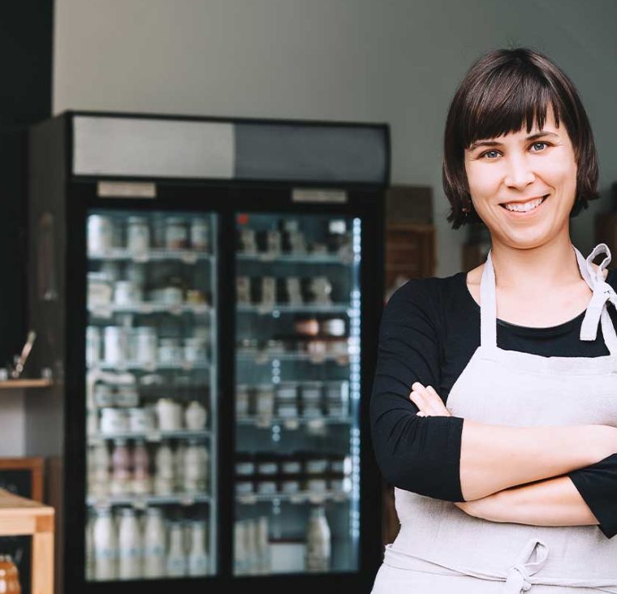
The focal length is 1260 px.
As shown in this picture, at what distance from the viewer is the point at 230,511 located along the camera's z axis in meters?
5.52

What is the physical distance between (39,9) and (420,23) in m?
1.96

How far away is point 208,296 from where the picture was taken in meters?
5.60

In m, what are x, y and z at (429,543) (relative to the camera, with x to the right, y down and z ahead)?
(0.16, 0.32, 1.65)

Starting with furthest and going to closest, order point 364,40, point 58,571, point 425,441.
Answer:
1. point 364,40
2. point 58,571
3. point 425,441

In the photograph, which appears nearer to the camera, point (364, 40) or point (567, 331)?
point (567, 331)

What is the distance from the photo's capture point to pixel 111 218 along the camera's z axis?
564 centimetres

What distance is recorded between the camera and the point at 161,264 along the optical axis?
18.7 ft

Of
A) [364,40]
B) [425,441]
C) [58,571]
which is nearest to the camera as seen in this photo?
[425,441]

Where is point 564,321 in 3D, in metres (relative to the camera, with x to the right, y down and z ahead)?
(0.34, 0.03, 1.68)

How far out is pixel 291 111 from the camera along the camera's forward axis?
20.9ft

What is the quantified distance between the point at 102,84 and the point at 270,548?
2.36 metres

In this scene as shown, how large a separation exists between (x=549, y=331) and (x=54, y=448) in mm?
4069

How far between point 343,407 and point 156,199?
1.29m

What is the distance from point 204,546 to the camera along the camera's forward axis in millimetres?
5685

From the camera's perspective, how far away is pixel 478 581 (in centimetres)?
161

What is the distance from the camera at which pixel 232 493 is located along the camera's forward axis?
18.1 feet

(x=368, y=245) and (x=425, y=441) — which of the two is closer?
(x=425, y=441)

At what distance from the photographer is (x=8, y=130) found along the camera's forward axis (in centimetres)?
608

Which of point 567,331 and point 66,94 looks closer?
point 567,331

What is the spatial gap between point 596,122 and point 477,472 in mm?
5531

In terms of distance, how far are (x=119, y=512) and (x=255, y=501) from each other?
624 mm

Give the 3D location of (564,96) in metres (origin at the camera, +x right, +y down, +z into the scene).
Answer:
(0.34, -0.26, 1.66)
